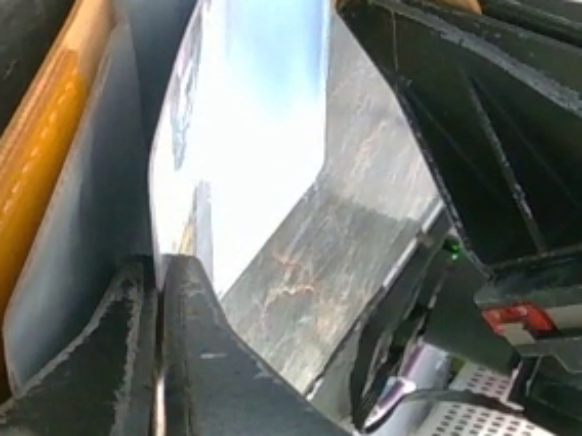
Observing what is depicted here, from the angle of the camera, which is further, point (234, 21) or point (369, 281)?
point (369, 281)

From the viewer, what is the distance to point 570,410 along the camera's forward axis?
0.48 m

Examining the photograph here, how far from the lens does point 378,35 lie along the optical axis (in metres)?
0.22

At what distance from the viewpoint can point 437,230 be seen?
0.53m

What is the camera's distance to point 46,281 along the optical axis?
0.12 m

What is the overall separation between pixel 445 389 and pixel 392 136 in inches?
9.29

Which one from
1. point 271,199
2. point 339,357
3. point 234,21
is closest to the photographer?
point 234,21

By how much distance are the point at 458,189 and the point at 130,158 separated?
0.385ft

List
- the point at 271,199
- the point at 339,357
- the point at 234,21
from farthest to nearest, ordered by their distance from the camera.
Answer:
1. the point at 339,357
2. the point at 271,199
3. the point at 234,21

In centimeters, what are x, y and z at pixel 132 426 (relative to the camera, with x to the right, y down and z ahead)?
(-1.5, 1.9, 8.1)

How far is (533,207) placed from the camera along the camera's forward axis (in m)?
0.21

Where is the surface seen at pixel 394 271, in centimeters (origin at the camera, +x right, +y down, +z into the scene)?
(5.1, 2.7, 47.5)

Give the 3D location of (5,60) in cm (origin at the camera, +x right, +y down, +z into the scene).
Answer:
(-4.0, -2.2, 11.8)

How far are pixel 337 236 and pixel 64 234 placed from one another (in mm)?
217

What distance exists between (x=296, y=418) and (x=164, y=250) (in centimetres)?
5.7

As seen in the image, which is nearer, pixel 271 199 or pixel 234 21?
pixel 234 21

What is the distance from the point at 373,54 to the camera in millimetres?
229

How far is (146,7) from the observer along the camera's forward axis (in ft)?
0.42

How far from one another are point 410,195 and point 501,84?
237 millimetres

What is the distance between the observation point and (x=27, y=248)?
0.12 meters

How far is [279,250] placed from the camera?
27.4 centimetres

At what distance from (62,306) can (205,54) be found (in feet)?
0.18
